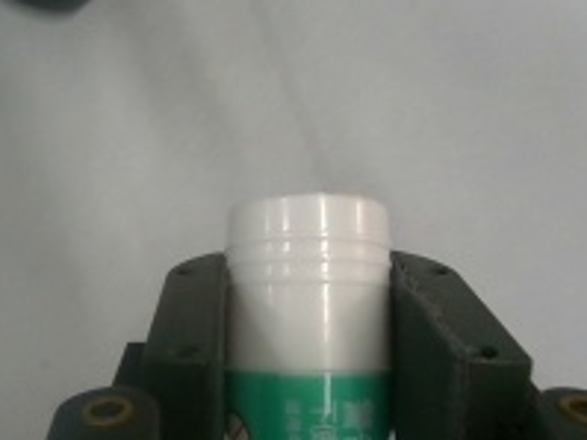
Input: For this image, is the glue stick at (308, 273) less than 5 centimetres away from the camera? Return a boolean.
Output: false
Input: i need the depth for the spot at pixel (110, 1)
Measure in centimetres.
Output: 18.7 centimetres
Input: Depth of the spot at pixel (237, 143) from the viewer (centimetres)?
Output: 16.8 centimetres
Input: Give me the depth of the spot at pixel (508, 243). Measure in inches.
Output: 6.3 inches
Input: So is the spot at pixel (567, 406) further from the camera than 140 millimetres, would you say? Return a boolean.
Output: false
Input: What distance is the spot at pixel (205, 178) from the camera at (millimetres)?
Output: 163 millimetres
